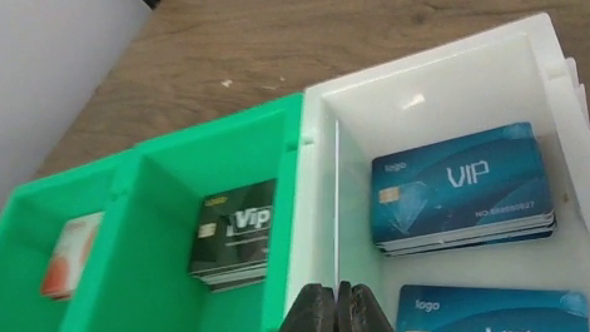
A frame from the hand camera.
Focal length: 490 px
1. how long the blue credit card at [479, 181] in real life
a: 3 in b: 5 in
a
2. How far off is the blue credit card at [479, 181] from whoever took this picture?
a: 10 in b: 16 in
a
